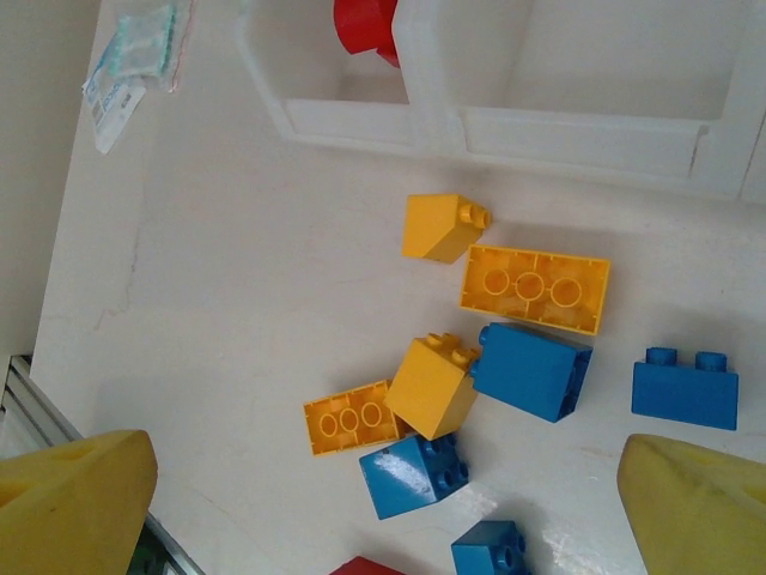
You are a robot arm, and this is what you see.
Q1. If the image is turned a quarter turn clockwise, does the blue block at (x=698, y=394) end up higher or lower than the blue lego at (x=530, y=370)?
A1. Lower

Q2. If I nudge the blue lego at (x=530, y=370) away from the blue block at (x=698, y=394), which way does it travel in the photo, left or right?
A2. Left

